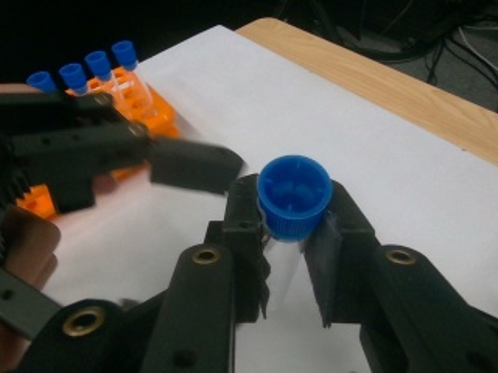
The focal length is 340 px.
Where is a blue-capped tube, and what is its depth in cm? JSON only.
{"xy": [125, 61], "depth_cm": 27.7}
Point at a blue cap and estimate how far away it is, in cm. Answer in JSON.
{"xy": [72, 73], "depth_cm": 25.8}
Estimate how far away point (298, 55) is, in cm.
48.9
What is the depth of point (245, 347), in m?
0.228
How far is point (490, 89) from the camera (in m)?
1.318
